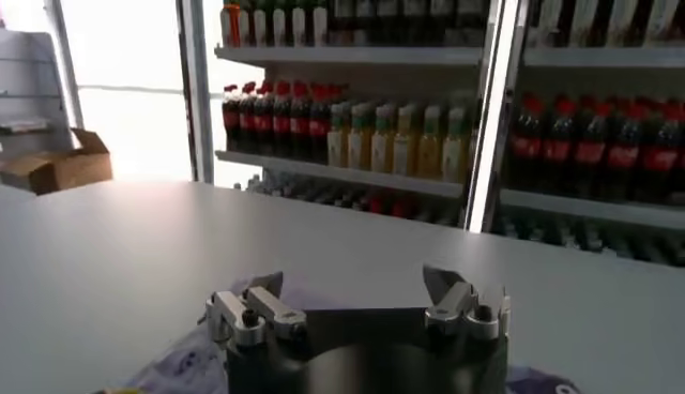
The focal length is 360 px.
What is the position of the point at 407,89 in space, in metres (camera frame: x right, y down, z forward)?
(0.156, -0.287, 0.909)

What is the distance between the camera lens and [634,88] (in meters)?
0.733

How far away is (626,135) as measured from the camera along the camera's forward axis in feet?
2.054

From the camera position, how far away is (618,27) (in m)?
0.595

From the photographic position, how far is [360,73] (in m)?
0.933

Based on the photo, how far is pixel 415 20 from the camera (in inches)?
28.08

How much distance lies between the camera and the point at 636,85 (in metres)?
0.731

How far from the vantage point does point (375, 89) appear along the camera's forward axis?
0.937 meters

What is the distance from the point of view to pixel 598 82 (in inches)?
29.57

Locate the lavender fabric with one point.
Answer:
(178, 364)
